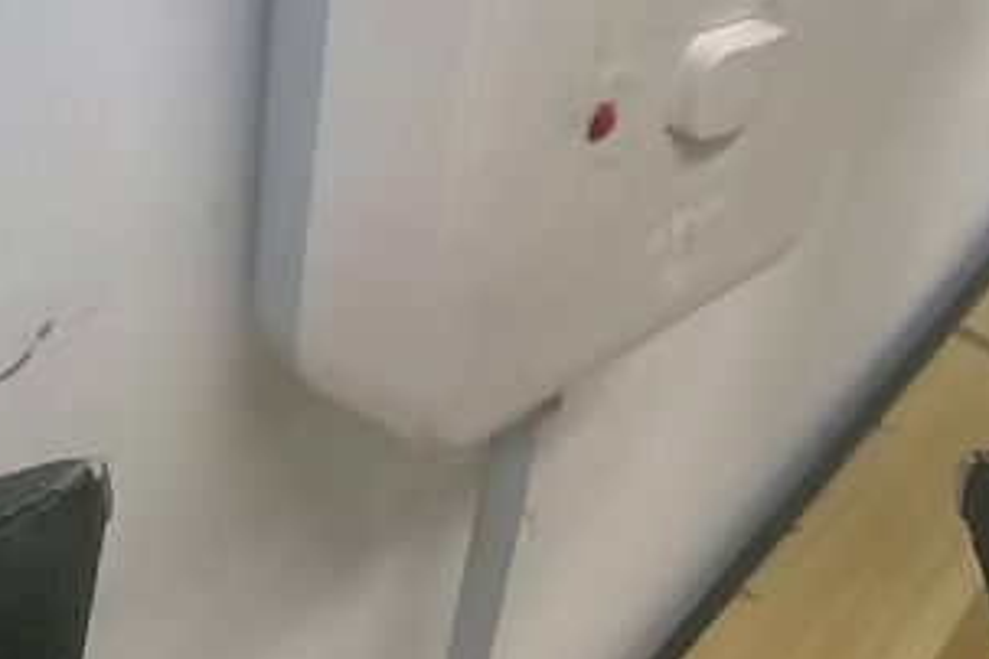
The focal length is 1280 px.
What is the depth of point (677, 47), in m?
0.143
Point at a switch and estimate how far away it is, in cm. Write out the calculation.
Pixel: (722, 66)
Opposite edges: (694, 139), (748, 17)
Size in pixels = sqrt((748 - 694)^2 + (139 - 17)^2) = 133 px
True size ≈ 1.6 cm
Distance = focal length * true size / size in pixels = 1280 * 1.6 / 133 = 15.4 cm
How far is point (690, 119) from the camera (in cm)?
14.9
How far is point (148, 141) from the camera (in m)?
0.122
